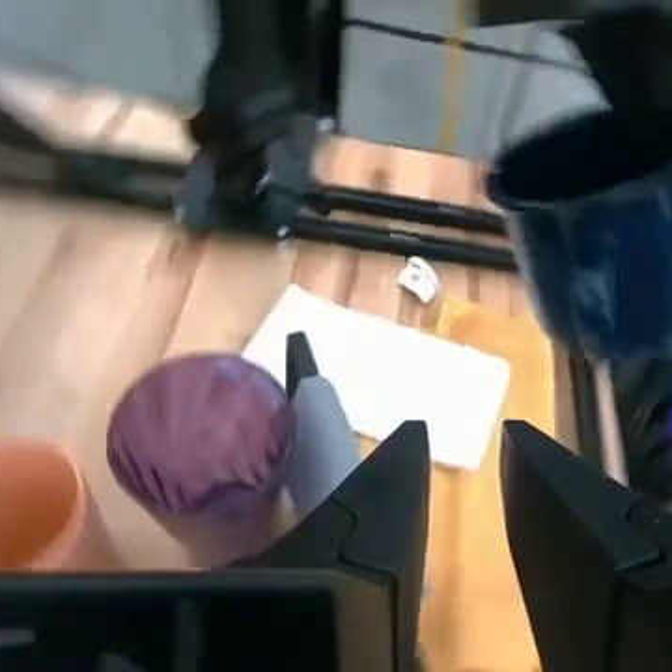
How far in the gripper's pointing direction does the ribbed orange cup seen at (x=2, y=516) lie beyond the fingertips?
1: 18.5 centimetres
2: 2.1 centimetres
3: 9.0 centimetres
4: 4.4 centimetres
1
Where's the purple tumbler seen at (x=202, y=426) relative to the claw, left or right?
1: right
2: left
2
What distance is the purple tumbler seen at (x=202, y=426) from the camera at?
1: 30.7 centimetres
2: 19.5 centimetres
1
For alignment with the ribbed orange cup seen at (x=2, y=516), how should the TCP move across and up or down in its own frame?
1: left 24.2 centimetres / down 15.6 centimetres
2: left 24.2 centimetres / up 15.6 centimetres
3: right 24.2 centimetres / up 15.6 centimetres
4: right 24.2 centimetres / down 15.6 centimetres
1
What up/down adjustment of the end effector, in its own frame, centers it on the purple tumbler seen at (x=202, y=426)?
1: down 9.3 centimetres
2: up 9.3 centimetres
1
